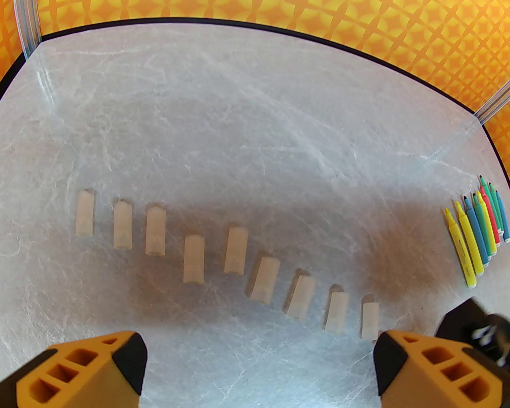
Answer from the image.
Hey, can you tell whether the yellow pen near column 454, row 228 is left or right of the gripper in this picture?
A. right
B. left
A. right
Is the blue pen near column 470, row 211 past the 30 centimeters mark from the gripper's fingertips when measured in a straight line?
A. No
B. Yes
B. Yes
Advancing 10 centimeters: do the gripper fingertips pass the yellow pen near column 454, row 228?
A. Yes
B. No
B. No
